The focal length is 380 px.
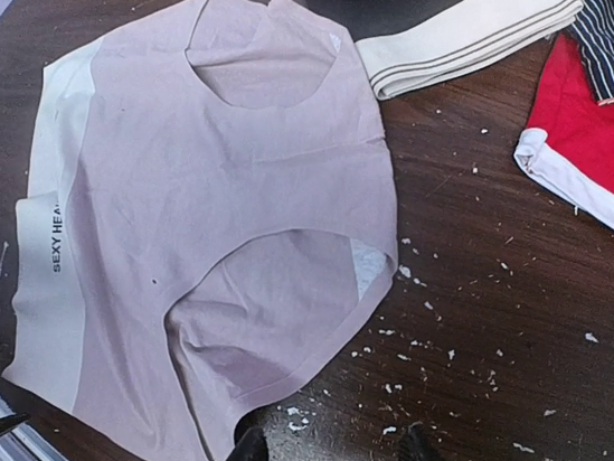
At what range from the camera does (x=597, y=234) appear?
0.528ft

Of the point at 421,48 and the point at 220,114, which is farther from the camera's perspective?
the point at 220,114

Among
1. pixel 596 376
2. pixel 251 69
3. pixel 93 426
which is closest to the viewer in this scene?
pixel 596 376

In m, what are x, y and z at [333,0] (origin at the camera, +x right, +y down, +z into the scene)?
(0.016, -0.149, 0.214)

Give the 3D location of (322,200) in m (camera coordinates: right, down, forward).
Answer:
(0.008, -0.015, 0.194)

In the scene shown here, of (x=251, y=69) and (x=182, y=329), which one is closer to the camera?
(x=182, y=329)

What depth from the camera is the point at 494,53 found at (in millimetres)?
186

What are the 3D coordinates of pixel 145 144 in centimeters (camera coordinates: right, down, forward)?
(-10.4, -5.5, 22.6)

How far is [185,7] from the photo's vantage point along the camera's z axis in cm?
26.4

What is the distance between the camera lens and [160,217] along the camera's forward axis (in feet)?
0.69

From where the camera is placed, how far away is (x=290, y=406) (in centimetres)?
16.8

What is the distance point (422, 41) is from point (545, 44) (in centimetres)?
9.5

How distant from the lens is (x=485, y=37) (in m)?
0.18

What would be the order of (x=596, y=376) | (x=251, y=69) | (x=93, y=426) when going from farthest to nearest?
(x=251, y=69), (x=93, y=426), (x=596, y=376)

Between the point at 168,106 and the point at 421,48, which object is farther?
the point at 168,106

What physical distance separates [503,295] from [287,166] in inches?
5.11

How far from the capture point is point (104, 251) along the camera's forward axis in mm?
212

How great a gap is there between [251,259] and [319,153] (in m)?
0.07

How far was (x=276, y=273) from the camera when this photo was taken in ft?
0.62

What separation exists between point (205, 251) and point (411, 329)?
0.11 metres

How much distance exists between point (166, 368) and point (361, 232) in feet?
0.41

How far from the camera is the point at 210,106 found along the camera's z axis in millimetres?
226

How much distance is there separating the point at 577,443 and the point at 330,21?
10.61 inches
